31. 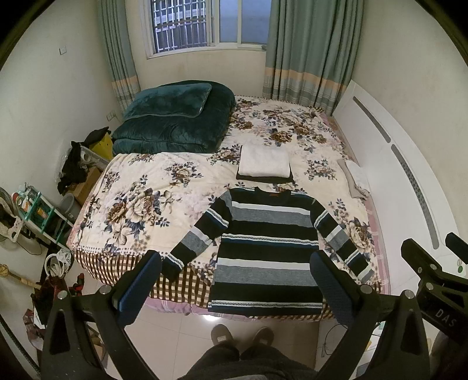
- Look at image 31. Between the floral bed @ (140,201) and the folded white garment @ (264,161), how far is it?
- Looks like 68.3cm.
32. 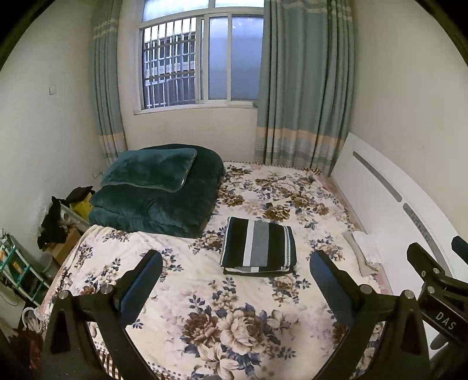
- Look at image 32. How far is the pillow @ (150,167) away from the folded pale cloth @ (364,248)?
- About 124.7cm, straight-line.
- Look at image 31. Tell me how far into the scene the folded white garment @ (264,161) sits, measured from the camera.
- Approximately 91.6cm.
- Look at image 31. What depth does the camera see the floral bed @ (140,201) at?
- 84.2cm.
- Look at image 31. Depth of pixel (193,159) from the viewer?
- Its depth is about 97.1cm.
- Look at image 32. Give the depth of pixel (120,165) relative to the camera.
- Close to 98.6cm.
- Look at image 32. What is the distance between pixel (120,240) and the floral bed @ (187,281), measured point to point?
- 43.9cm
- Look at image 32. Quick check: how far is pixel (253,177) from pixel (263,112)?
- About 53.3cm.
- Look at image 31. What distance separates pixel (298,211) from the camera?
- Close to 79.1cm.
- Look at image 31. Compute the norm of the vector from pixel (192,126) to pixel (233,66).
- It's about 93.4cm.
